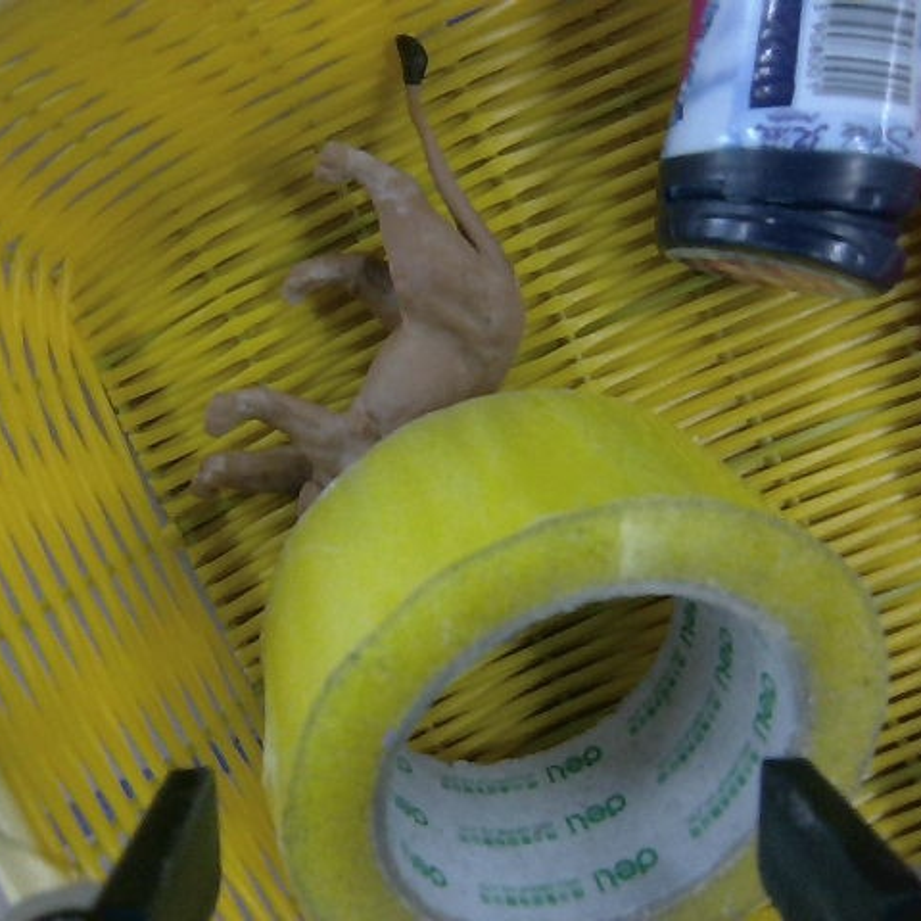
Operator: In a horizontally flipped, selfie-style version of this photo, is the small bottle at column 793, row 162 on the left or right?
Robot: left
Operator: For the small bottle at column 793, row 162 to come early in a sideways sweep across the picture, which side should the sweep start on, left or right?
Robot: right
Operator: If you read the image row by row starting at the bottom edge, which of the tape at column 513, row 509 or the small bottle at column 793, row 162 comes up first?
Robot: the tape
